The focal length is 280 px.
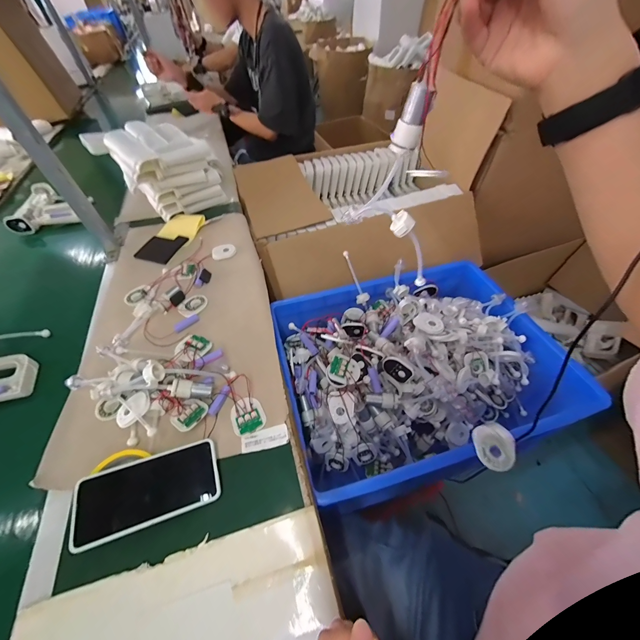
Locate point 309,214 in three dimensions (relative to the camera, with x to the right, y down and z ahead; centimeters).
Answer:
(-3.3, -35.3, 94.8)

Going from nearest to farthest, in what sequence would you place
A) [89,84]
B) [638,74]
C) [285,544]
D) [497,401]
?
1. [638,74]
2. [285,544]
3. [497,401]
4. [89,84]

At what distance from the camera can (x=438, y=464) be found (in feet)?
1.419

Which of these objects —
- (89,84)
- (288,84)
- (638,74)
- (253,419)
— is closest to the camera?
(638,74)

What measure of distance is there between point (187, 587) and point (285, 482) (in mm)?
160

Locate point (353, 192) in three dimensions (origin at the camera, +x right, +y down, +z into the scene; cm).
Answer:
(13.1, -49.9, 111.4)

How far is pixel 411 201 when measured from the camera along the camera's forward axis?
868mm

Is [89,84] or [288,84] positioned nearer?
[288,84]

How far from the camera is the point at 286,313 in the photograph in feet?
2.235

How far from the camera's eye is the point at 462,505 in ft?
3.402

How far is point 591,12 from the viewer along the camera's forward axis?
196 mm

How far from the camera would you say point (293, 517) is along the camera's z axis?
364 mm

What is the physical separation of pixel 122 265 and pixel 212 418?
0.471 m

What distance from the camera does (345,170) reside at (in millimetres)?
1030

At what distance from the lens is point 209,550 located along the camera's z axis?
350 millimetres

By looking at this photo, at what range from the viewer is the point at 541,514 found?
1.020 meters

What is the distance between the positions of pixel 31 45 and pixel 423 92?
2.086 meters

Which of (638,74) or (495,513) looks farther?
(495,513)

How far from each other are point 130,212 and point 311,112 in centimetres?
93.3

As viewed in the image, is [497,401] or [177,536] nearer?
[177,536]

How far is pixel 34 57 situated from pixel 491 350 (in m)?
2.243

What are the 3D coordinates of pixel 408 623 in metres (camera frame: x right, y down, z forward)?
(0.134, 0.459, 0.431)

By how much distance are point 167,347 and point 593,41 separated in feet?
2.059
